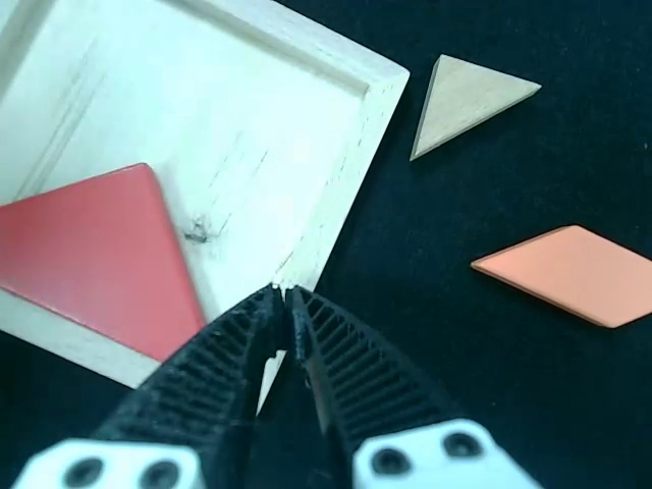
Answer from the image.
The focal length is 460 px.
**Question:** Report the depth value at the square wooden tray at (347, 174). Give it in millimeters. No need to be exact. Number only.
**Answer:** 152

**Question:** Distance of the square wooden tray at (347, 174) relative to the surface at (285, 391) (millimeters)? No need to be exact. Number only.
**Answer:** 73

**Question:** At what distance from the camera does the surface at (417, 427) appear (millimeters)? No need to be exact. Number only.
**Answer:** 83

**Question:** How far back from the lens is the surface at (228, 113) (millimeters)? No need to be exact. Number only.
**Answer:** 152

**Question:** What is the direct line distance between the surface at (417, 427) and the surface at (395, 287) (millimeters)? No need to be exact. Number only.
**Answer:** 72

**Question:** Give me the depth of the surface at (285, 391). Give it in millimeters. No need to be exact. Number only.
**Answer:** 148

